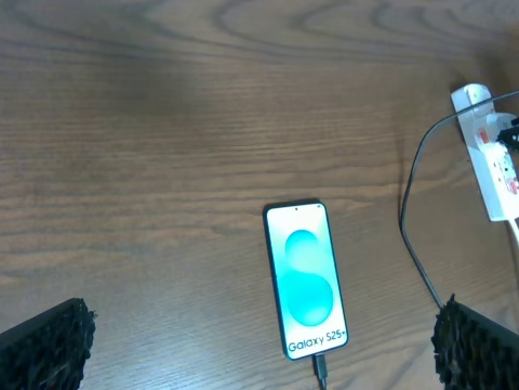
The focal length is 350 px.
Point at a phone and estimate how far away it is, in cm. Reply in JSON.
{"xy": [296, 220], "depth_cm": 38.3}
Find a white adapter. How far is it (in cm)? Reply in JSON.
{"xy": [483, 122], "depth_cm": 48.6}
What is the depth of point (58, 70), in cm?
32.7
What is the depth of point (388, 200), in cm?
44.9
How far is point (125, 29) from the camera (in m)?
0.359
